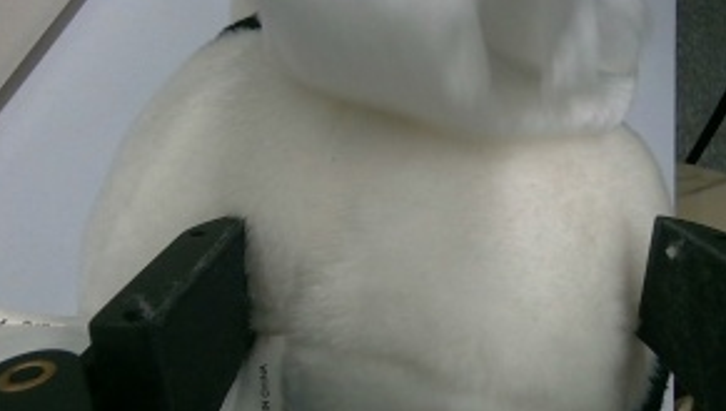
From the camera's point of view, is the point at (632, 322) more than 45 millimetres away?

yep

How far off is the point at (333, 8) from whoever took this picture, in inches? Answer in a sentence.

Looking through the camera, the point at (333, 8) is about 3.3 inches away.

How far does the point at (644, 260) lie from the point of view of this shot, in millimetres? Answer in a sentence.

The range from the camera to the point at (644, 260) is 95 millimetres.

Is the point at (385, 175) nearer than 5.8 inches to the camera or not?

yep

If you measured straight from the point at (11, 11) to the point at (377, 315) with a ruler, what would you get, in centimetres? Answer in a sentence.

The real-world distance between the point at (11, 11) and the point at (377, 315) is approximately 25.1 centimetres.

